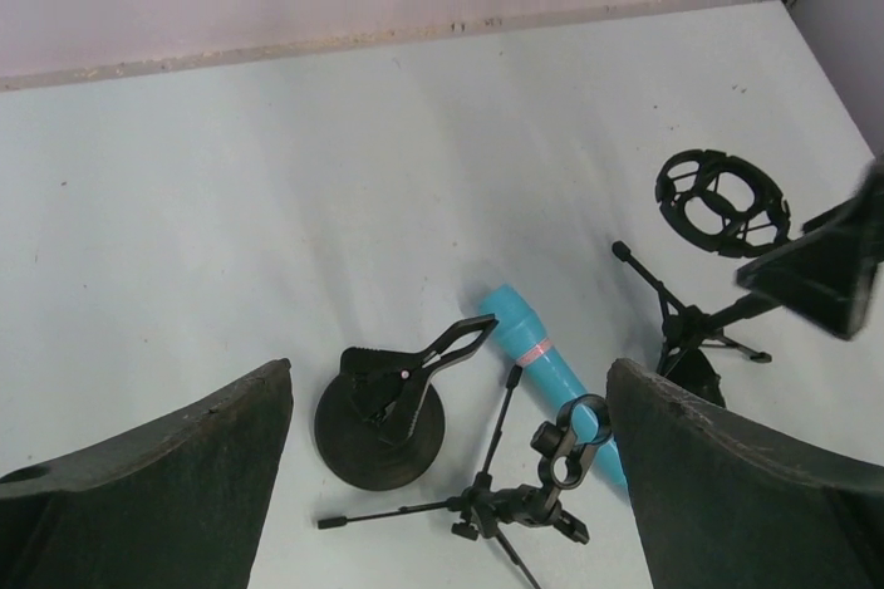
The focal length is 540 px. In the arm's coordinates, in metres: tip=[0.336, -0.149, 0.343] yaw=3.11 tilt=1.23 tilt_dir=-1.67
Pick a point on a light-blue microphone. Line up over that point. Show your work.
Light-blue microphone: pixel (519, 333)
Where the gripper would land: (384, 459)
Error right in the image ~ 0.113 m
Error up in the image ~ 0.106 m
Image right, in the arm's axes = (cos(yaw), sin(yaw)) = (cos(3.11), sin(3.11)) = (-1.000, 0.032)
Image up, in the arm's axes = (-sin(yaw), cos(yaw)) = (-0.032, -1.000)
Move = error right * image right + error up * image up = 0.113 * (-1.000, 0.032) + 0.106 * (-0.032, -1.000) = (-0.116, -0.102) m
Goal = tip + move = (0.336, -0.149) + (-0.116, -0.102) = (0.220, -0.251) m
Distance to move = sqrt((-0.116)**2 + (-0.102)**2) = 0.154 m
Lined up already (within 0.02 m)? 0.154 >= 0.02, so no
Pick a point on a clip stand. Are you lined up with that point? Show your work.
Clip stand: pixel (526, 505)
Where the gripper would land: (384, 459)
Error right in the image ~ 0.068 m
Error up in the image ~ -0.036 m
Image right, in the arm's axes = (cos(yaw), sin(yaw)) = (cos(3.11), sin(3.11)) = (-1.000, 0.032)
Image up, in the arm's axes = (-sin(yaw), cos(yaw)) = (-0.032, -1.000)
Move = error right * image right + error up * image up = 0.068 * (-1.000, 0.032) + (-0.036) * (-0.032, -1.000) = (-0.067, 0.038) m
Goal = tip + move = (0.336, -0.149) + (-0.067, 0.038) = (0.269, -0.111) m
Distance to move = sqrt((-0.067)**2 + 0.038**2) = 0.077 m
Lined up (within 0.02 m)? 0.077 >= 0.02, so no
